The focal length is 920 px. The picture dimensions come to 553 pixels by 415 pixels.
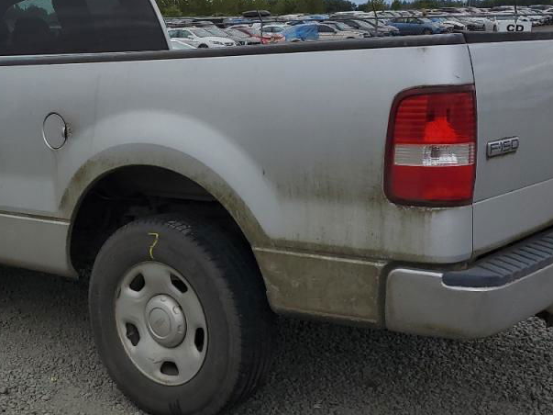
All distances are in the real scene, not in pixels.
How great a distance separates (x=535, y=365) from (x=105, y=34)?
2.95 m

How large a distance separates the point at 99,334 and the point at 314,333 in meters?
1.37

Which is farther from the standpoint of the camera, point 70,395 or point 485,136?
point 70,395

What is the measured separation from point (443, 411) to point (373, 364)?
0.55 metres

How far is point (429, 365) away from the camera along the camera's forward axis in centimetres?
442

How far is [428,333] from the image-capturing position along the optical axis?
3.09 m

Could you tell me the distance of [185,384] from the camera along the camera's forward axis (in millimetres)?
3590

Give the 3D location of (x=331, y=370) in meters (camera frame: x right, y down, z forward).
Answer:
(0.25, 0.76, 4.34)

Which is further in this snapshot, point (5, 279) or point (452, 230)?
point (5, 279)

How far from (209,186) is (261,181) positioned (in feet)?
0.77

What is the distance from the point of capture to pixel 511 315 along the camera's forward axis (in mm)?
3094

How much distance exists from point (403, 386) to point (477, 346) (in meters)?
0.66

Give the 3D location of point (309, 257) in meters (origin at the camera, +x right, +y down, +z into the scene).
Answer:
(0.11, 0.17, 3.24)

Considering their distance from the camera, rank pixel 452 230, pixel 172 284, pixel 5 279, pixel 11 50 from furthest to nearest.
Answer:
pixel 5 279, pixel 11 50, pixel 172 284, pixel 452 230

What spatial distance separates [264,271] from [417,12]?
40.5 metres

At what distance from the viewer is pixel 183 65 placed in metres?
3.44

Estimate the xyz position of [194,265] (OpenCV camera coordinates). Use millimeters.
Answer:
(-305, 218, 3419)

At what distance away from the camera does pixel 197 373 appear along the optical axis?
3.54 meters

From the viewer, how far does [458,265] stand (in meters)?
3.05

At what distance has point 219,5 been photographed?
79983 mm

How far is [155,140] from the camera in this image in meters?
3.51

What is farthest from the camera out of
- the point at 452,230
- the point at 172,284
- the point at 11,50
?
the point at 11,50

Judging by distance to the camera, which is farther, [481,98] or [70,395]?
[70,395]
